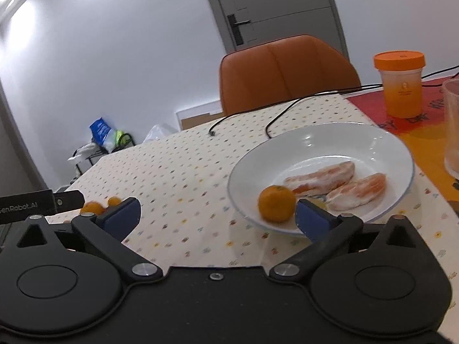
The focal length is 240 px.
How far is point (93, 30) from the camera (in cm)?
168.1
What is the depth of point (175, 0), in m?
1.531
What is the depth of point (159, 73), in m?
1.769
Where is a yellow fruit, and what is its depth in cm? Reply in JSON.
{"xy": [277, 200], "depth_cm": 21.5}
